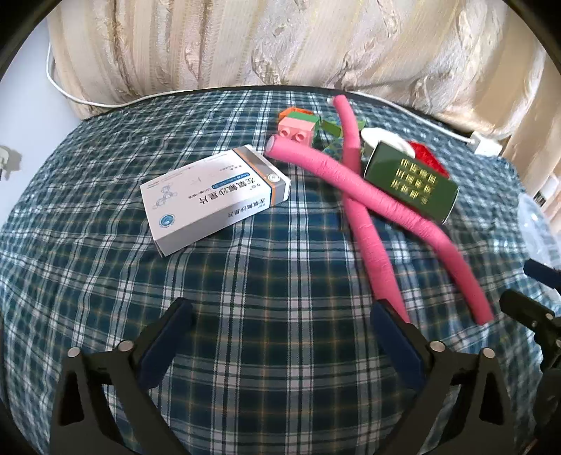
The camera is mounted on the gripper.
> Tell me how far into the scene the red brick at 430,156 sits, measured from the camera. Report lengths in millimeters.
That's 199 millimeters.
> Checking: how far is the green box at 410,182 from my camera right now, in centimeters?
The depth is 11.9 centimeters.
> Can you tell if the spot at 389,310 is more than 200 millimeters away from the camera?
No.
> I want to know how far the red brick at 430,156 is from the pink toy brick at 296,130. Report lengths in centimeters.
About 16.4 centimeters apart.
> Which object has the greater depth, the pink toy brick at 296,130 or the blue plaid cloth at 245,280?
The pink toy brick is deeper.
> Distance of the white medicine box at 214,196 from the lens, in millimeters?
It's roughly 135 millimeters from the lens.
